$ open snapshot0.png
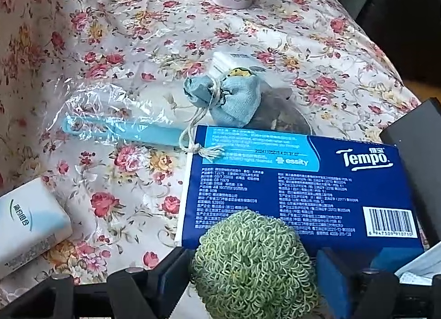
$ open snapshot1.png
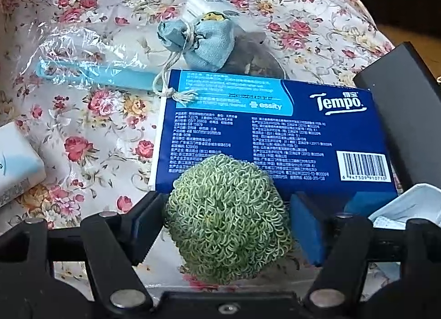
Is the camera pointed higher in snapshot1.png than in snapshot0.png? no
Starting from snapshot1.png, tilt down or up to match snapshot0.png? up
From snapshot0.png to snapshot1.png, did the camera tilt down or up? down
